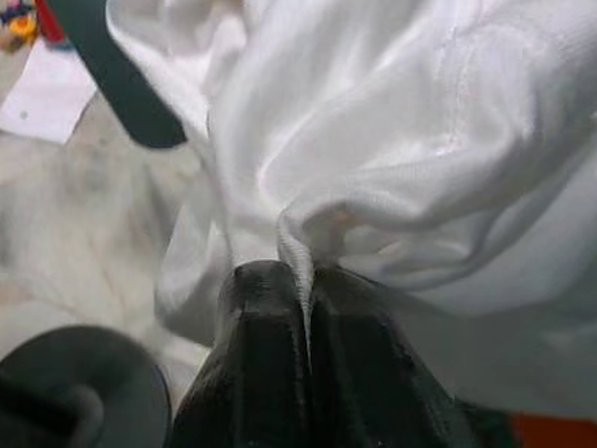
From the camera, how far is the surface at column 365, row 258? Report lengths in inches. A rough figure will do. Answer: 3 in
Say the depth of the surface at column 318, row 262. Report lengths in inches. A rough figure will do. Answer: 3 in
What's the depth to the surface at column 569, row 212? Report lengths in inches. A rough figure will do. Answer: 4 in
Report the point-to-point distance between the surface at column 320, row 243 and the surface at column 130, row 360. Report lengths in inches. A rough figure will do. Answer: 31 in
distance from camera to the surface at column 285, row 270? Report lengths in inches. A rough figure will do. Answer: 3 in
